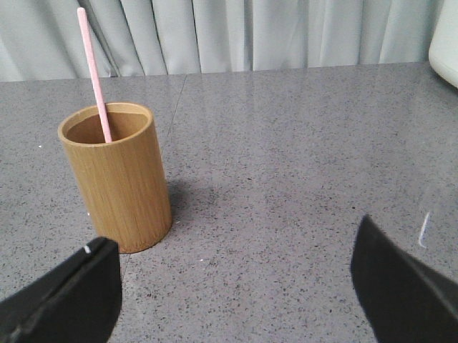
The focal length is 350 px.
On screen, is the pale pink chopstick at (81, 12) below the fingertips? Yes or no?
No
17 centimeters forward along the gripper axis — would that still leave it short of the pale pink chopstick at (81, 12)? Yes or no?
Yes
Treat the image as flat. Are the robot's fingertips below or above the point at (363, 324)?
Above
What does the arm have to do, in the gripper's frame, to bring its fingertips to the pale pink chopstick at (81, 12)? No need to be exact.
Left 14 centimeters; up 9 centimeters; forward 25 centimeters
